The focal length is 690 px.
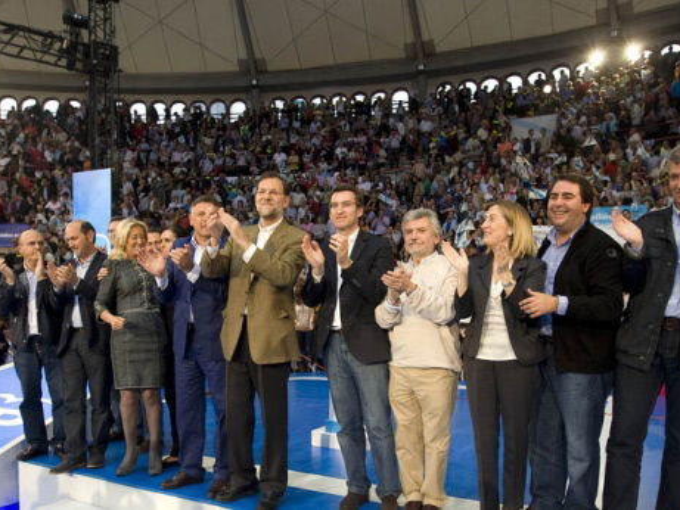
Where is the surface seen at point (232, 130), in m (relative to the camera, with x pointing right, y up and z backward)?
(-3.80, 4.40, -24.03)

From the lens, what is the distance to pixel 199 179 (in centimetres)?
2027

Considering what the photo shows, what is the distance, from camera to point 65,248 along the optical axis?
14670 millimetres

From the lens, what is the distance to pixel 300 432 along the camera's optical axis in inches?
250

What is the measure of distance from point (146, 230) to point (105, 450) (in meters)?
1.77

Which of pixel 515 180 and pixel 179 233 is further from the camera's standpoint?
pixel 515 180

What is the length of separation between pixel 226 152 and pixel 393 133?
220 inches

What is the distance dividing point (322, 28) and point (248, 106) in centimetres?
404

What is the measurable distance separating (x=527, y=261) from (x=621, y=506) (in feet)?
4.22

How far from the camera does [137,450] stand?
5.11 meters

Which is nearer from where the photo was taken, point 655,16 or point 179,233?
point 179,233

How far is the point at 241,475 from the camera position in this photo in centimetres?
430

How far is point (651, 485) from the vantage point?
4.63 metres

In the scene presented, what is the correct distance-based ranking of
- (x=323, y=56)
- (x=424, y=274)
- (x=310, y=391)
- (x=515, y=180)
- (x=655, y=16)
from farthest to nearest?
(x=323, y=56), (x=655, y=16), (x=515, y=180), (x=310, y=391), (x=424, y=274)

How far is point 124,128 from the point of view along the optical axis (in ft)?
78.0

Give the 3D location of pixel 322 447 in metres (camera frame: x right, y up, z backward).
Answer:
(-0.15, -1.63, -5.82)

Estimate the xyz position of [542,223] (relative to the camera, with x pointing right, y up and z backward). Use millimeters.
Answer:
(3673, 579, -12828)

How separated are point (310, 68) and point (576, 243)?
22.6 metres

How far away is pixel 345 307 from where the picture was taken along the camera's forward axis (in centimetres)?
405

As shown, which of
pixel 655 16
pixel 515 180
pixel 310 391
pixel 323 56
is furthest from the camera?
pixel 323 56

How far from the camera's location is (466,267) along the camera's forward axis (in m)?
3.76

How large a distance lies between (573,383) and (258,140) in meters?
20.5

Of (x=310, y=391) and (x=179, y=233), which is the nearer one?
(x=179, y=233)
